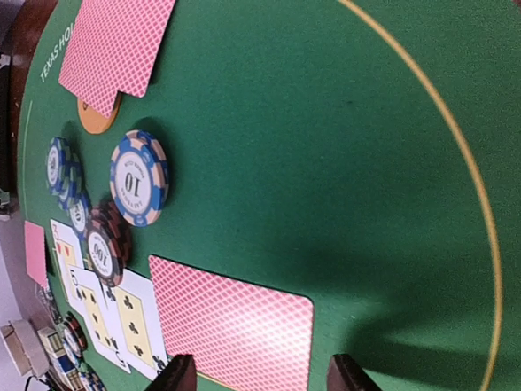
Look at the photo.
left or right from the gripper to the card located at (104, 327) ... left
the card located at (104, 327) observed depth (millimetres) ... 206
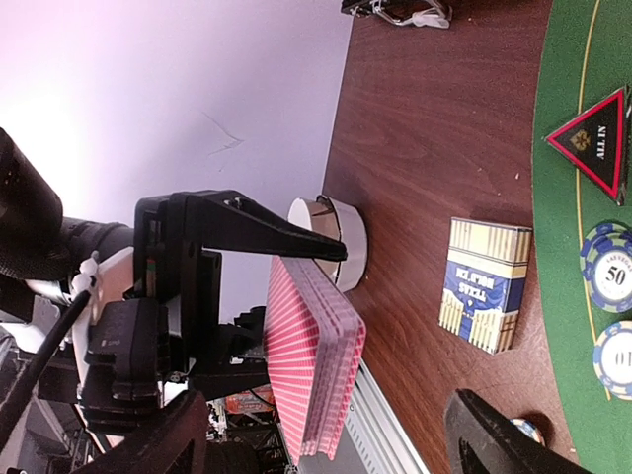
left or right from the gripper to the red triangle marker ... right
the blue-and-yellow card box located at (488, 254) observed depth (millimetres) ... 214
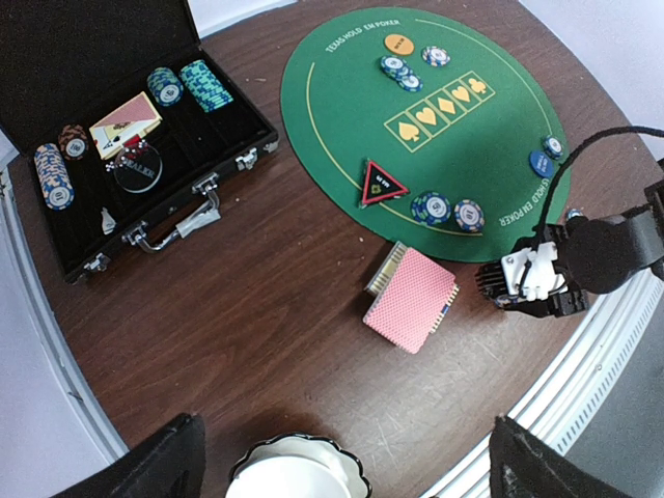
left or right from the gripper to the red triangle marker ... right
the red triangle marker observed depth (millimetres) ... 413
